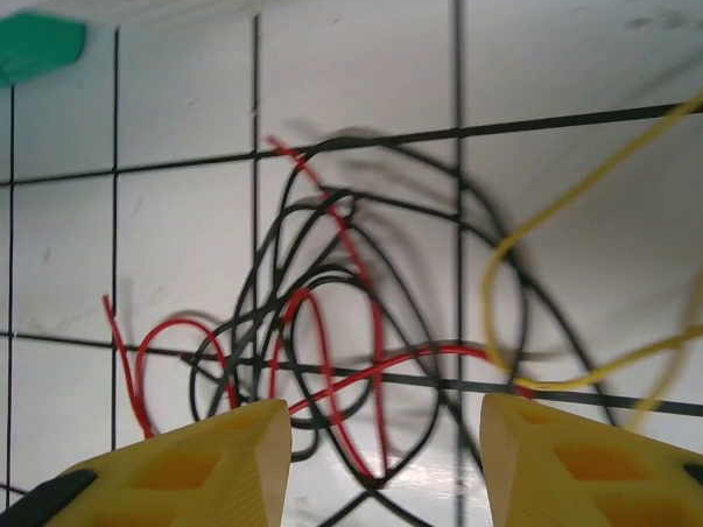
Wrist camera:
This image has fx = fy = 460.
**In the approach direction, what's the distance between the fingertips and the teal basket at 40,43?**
Roughly 20.5 cm

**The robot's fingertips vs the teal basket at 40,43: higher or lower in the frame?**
Lower

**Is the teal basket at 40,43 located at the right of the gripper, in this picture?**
Nope

